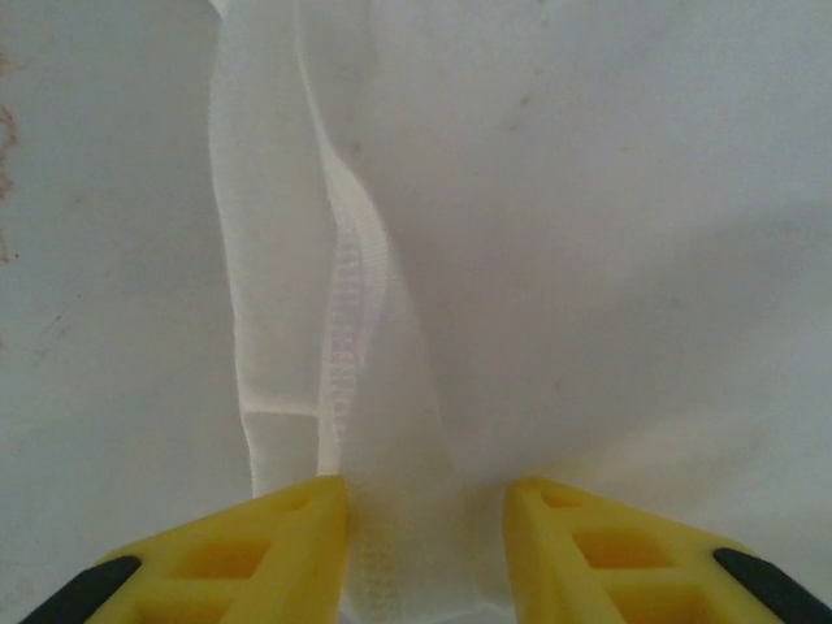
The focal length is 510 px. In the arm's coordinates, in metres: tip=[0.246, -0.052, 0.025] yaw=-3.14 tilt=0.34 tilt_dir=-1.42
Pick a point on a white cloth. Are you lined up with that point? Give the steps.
White cloth: pixel (576, 191)
Spot straight below the gripper: (425, 501)
Offset right in the image: about 0.028 m
Offset up in the image: about 0.056 m
Image right, in the arm's axes = (cos(yaw), sin(yaw)) = (cos(-3.14), sin(-3.14)) = (-1.000, -0.002)
Image up, in the arm's axes = (-sin(yaw), cos(yaw)) = (0.002, -1.000)
Move = offset right * image right + offset up * image up = 0.028 * (-1.000, -0.002) + 0.056 * (0.002, -1.000) = (-0.028, -0.056) m
Target = tip + move = (0.246, -0.052) + (-0.028, -0.056) = (0.218, -0.108) m
Length of the move = sqrt((-0.028)^2 + (-0.056)^2) = 0.063 m
Lined up (within 0.02 m)? 0.063 >= 0.02, so no
